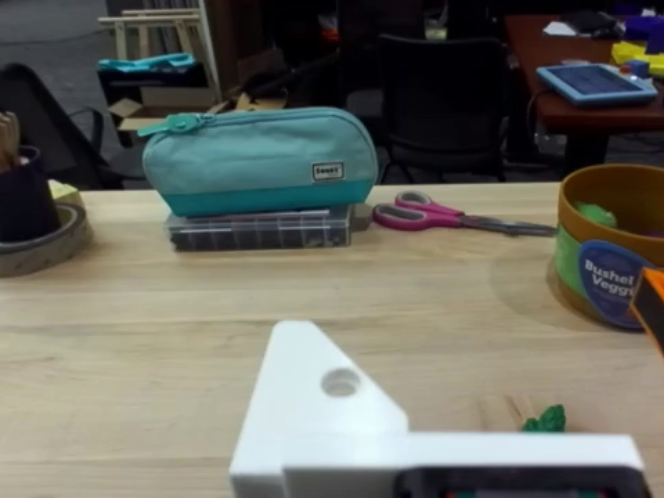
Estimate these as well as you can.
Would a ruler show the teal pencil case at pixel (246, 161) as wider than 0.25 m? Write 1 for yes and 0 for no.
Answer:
0
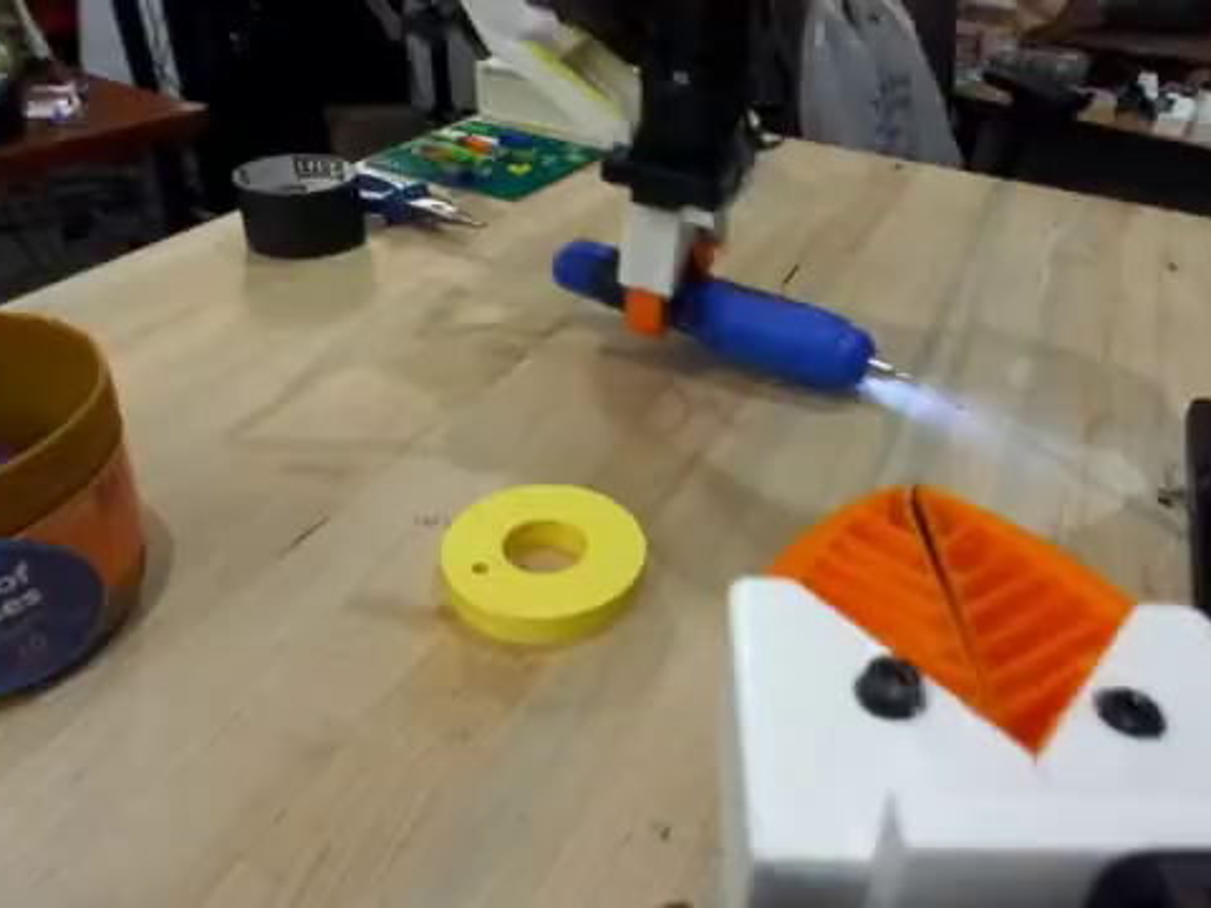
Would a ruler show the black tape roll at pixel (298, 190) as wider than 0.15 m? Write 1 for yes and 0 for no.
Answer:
0
